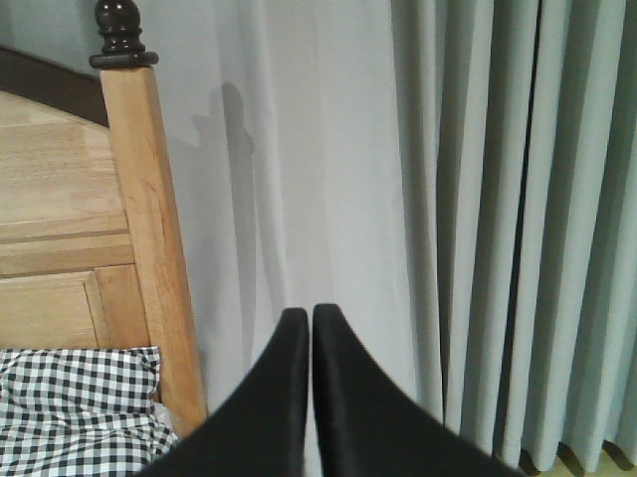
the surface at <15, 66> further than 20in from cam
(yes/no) yes
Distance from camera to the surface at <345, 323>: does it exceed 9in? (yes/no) no
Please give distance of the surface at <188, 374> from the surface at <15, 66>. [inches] Around 21.1in.
